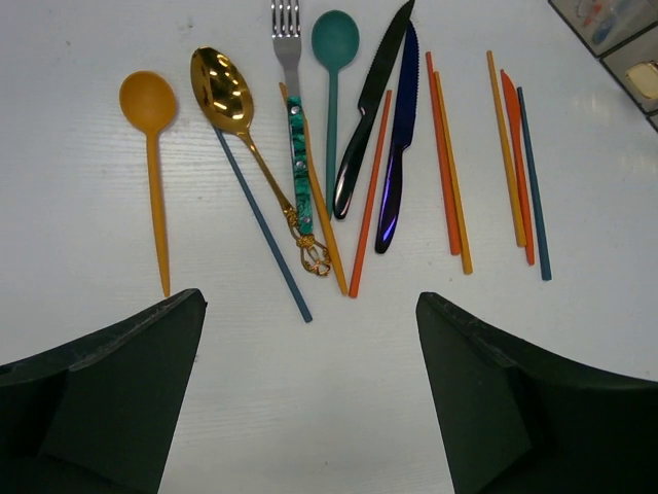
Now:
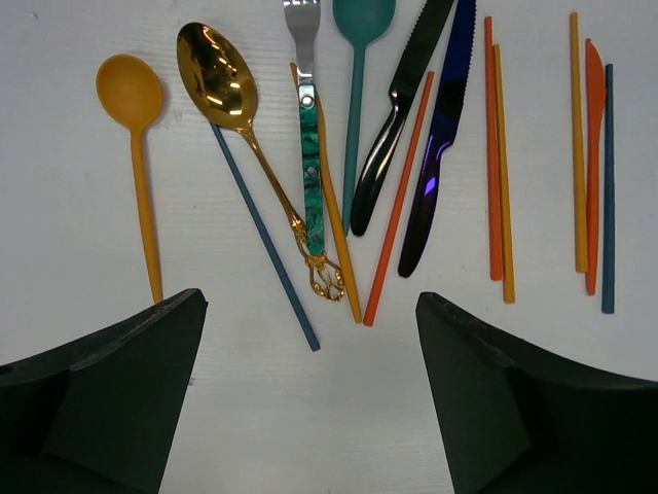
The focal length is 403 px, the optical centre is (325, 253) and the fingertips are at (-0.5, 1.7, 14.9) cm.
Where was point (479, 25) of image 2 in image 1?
[422, 57]
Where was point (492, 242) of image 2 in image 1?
[449, 223]
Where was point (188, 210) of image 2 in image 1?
[194, 201]
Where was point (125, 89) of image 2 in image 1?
[144, 99]
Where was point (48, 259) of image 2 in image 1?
[65, 249]
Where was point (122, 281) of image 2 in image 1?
[133, 267]
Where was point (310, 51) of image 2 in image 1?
[295, 73]
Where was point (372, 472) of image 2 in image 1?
[365, 441]
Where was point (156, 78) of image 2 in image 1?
[171, 91]
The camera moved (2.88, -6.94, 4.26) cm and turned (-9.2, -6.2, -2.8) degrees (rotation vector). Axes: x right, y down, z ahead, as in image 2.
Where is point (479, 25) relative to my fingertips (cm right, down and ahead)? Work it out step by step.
Match in image 1: (422, 57)
Lens distortion: small
Without the rotation = (422, 57) rotated by (9.2, 6.2, 2.8) degrees = (495, -33)
Shift in y = -33 - 25 = -58 px
Pixels from centre = -33 - 253 = -286 px
Depth = (focal length * move down - pixels from centre * move ahead) / shift = (403 * (-6.94) - (-286) * 4.26) / (-58) = (-2796.82 - (-1218.36)) / (-58) = -1578.46 / (-58) = 27.2 cm
Right of the camera ≈ 10.6 cm
Down from the camera ≈ -15.6 cm
From the fingertips = (right, down, depth) - fingertips = (10.6, -15.6, 27.2) - (-0.5, 1.7, 14.9) = (11.1, -17.3, 12.3) cm
Between the fingers? no
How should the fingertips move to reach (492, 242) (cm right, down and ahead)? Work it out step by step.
Match in image 1: (449, 223)
Lens distortion: small
Without the rotation = (449, 223) rotated by (9.2, 6.2, 2.8) degrees = (506, 162)
Shift in y = 162 - 242 = -80 px
Pixels from centre = 162 - 253 = -91 px
Depth = (focal length * move down - pixels from centre * move ahead) / shift = (403 * (-6.94) - (-91) * 4.26) / (-80) = (-2796.82 - (-387.66)) / (-80) = -2409.16 / (-80) = 30.1 cm
Right of the camera = (x - centre x) * depth / focal length = (492 - 325) * 30.1 / 403 = 12.5 cm
Down from the camera = (y - centre y) * depth / focal length = (242 - 253) * 30.1 / 403 = -0.8 cm
From the fingertips = (right, down, depth) - fingertips = (12.5, -0.8, 30.1) - (-0.5, 1.7, 14.9) = (13.0, -2.5, 15.2) cm
Between the fingers? no
